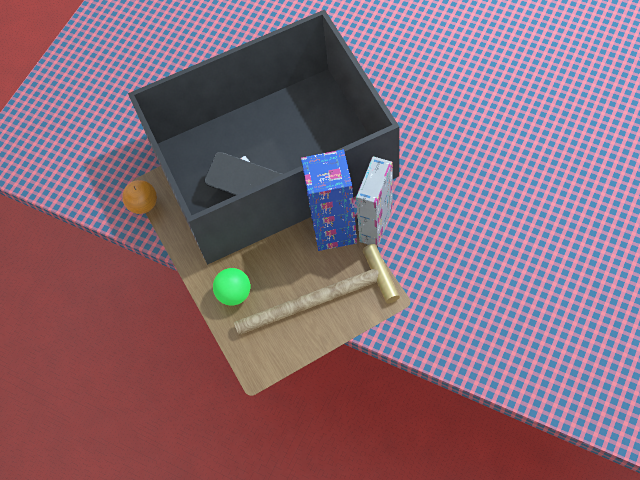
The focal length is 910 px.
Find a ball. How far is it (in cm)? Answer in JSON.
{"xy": [231, 286], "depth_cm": 159.3}
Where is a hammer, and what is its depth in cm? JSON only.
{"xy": [328, 293], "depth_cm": 161.6}
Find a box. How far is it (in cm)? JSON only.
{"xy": [375, 201], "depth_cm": 152.7}
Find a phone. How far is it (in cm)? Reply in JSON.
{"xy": [236, 174], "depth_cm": 170.4}
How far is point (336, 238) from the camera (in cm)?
165.0
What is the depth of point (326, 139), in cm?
178.7
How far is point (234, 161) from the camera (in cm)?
171.0
